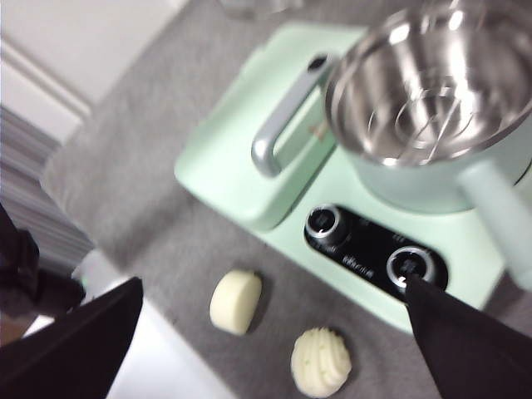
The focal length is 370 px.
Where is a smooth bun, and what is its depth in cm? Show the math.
Position in the image: (234, 302)
Endpoints: (224, 330), (245, 271)
Span in the image = sqrt((245 - 224)**2 + (330 - 271)**2) = 63 px
Physical span ~ 6.5 cm
Distance from the camera = focal length * physical span / span in the image = 370 * 6.5 / 63 = 38.2 cm
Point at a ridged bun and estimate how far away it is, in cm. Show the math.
Position in the image: (320, 362)
Endpoints: (292, 373), (348, 351)
Span in the image = sqrt((348 - 292)**2 + (373 - 351)**2) = 60 px
Physical span ~ 5.5 cm
Distance from the camera = focal length * physical span / span in the image = 370 * 5.5 / 60 = 33.9 cm
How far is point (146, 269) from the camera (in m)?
0.519
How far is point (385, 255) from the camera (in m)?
0.315
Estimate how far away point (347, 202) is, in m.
0.359
